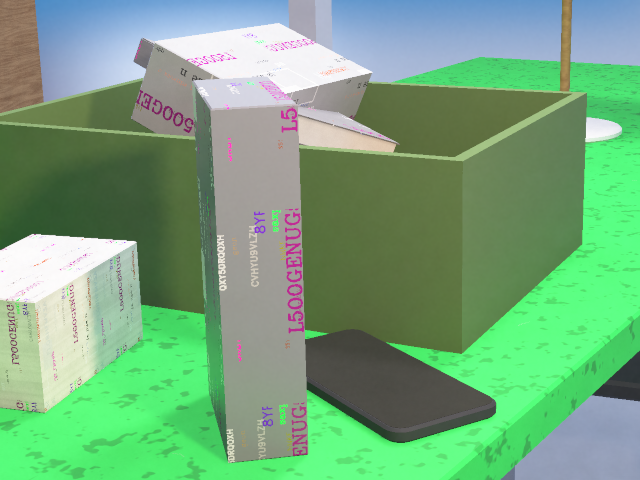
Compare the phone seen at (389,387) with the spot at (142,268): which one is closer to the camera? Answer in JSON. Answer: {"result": "phone seen at (389,387)"}
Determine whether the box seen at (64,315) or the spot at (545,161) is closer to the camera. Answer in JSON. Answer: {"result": "box seen at (64,315)"}
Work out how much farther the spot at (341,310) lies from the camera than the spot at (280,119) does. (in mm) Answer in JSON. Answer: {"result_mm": 211}
